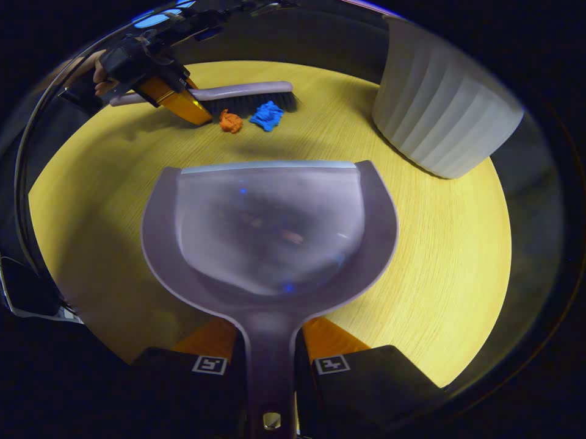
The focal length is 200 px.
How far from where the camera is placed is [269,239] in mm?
162

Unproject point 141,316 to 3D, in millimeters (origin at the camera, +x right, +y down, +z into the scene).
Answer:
(-146, 106, 132)

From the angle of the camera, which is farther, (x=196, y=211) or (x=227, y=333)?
(x=196, y=211)

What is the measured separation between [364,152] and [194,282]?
0.244 metres

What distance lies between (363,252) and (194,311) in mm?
155

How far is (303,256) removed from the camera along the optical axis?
6.25 inches

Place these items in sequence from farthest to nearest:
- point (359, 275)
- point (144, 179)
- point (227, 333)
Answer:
point (144, 179)
point (359, 275)
point (227, 333)

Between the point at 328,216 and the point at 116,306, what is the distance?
0.803 feet

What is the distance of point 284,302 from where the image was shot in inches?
5.29

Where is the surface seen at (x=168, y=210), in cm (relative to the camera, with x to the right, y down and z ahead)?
(-10.9, -1.2, 15.4)

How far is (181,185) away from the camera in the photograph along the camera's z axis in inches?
6.67

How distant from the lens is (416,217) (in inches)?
7.65

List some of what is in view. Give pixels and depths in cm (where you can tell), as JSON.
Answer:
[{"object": "yellow wood-grain worktop", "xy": [439, 256]}, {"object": "lilac plastic dustpan", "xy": [268, 225], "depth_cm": 16.6}, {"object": "ribbed pale grey garbage bin", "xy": [442, 116]}]

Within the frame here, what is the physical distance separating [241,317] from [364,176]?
169mm

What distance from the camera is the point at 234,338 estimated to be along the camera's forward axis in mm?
89

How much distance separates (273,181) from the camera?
6.88 inches

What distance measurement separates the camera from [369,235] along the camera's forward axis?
0.161 meters

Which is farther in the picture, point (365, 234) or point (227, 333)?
point (365, 234)
